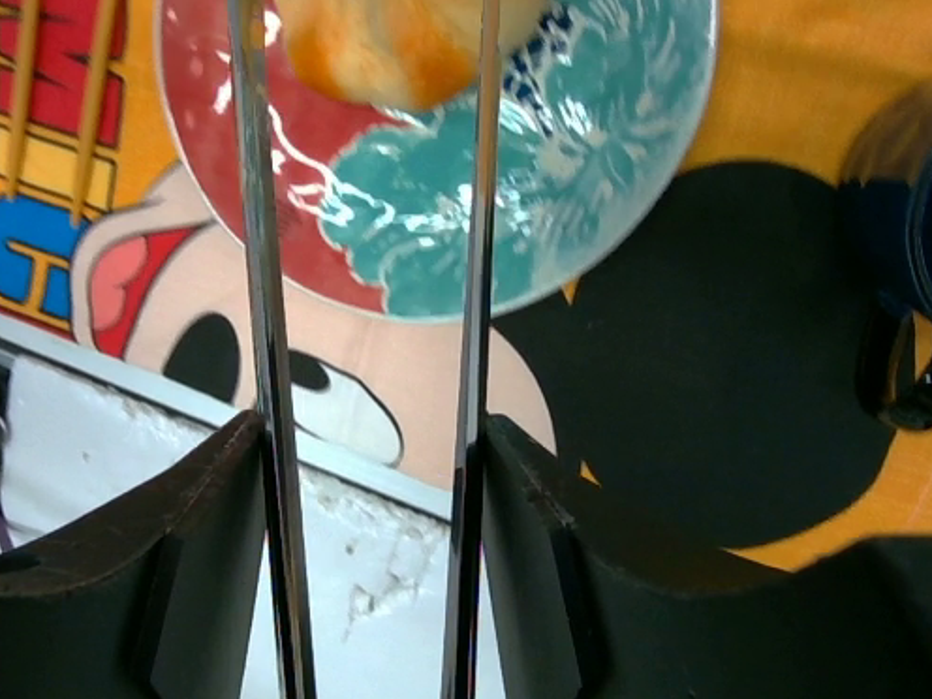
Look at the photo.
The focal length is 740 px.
Q: In which horizontal direction must the dark blue mug be translated to be centred in the frame?
A: left
Q: which way does the dark blue mug need to move to get to the plate @ (605,91)? left or right?
A: left
